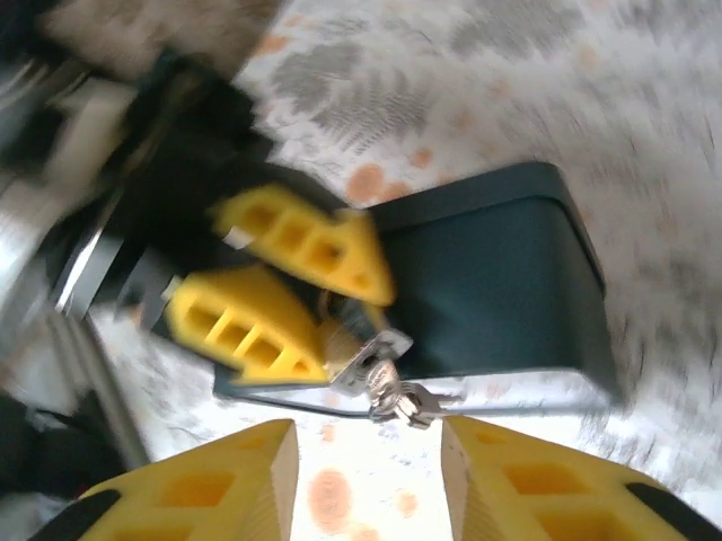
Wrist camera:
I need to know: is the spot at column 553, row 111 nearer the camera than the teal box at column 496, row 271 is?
No
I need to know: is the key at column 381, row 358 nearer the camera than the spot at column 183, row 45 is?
Yes
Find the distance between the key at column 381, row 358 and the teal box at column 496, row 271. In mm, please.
48mm
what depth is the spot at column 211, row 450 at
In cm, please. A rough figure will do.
8cm
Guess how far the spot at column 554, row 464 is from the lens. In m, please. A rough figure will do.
0.07m
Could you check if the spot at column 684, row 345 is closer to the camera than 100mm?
No
